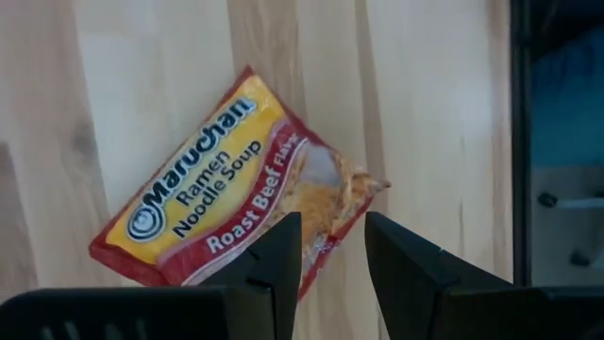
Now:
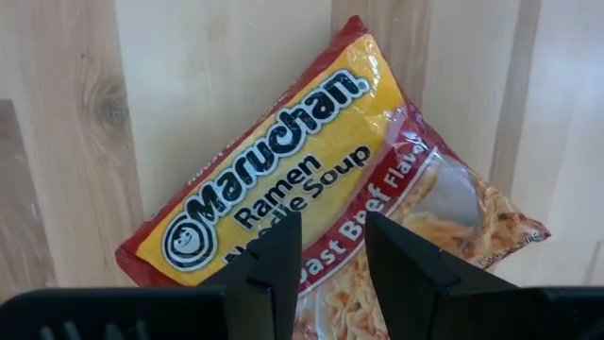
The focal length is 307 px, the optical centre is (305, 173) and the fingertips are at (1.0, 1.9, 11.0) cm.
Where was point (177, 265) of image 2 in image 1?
[138, 240]
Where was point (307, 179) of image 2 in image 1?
[222, 167]
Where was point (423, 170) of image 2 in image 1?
[297, 151]
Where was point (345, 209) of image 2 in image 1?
[253, 186]
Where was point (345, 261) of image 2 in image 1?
[260, 225]
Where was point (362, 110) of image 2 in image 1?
[254, 119]
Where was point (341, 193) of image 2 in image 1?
[248, 175]
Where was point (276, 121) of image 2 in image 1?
[200, 134]
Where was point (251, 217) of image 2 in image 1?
[188, 197]
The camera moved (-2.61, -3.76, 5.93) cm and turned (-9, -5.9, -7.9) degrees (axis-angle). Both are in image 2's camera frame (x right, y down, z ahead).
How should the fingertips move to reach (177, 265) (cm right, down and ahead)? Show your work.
Match in image 1: (138, 240)
Lens distortion: small
Without the rotation = (138, 240) rotated by (9, 5.9, 7.9) degrees = (175, 169)
Disparity in y = 169 − 265 = -96 px
Pixels from centre = 169 − 173 = -4 px
Depth = (focal length × move down − pixels from centre × move ahead) ÷ disparity = (307 × (-3.76) − (-4) × 5.93) ÷ (-96) = (-1154.32 − (-23.72)) ÷ (-96) = -1130.6 ÷ (-96) = 11.8 cm
Right of the camera = (x − centre x) × depth ÷ focal length = (177 − 305) × 11.8 ÷ 307 = -4.9 cm
Down from the camera = (y − centre y) × depth ÷ focal length = (265 − 173) × 11.8 ÷ 307 = 3.5 cm
From the fingertips = (right, down, depth) − fingertips = (-4.9, 3.5, 11.8) − (1.0, 1.9, 11.0) = (-5.9, 1.6, 0.8) cm
Between the fingers? no
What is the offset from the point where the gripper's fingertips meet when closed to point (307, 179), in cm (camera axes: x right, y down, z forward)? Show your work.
Match in image 1: (222, 167)
Lens distortion: small
Without the rotation = (222, 167) rotated by (9, 5.9, 7.9) degrees = (259, 110)
Disparity in y = 110 − 179 = -69 px
Pixels from centre = 110 − 173 = -63 px
Depth = (focal length × move down − pixels from centre × move ahead) ÷ disparity = (307 × (-3.76) − (-63) × 5.93) ÷ (-69) = (-1154.32 − (-373.59)) ÷ (-69) = -780.73 ÷ (-69) = 11.3 cm
Right of the camera = (x − centre x) × depth ÷ focal length = (307 − 305) × 11.3 ÷ 307 = 0.1 cm
Down from the camera = (y − centre y) × depth ÷ focal length = (179 − 173) × 11.3 ÷ 307 = 0.2 cm
From the fingertips = (right, down, depth) − fingertips = (0.1, 0.2, 11.3) − (1.0, 1.9, 11.0) = (-0.9, -1.7, 0.3) cm
Between the fingers? maybe
